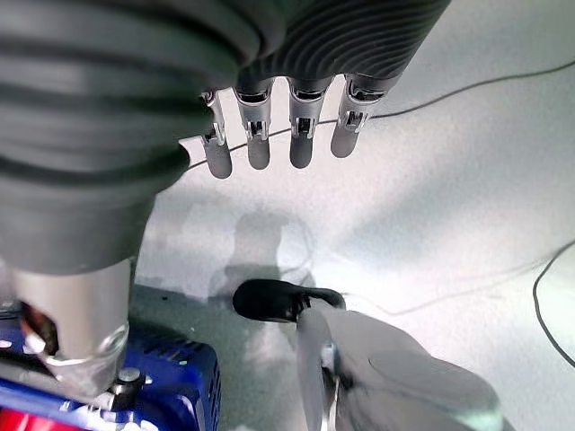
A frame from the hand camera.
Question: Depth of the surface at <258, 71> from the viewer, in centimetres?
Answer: Approx. 7 cm

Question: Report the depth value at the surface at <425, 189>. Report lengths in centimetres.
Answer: Approx. 55 cm

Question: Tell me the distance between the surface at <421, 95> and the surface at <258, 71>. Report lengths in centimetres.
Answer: Approx. 61 cm

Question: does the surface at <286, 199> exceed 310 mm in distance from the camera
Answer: Yes

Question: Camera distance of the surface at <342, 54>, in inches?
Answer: Approx. 3 in

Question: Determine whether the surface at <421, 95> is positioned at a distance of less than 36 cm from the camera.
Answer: No

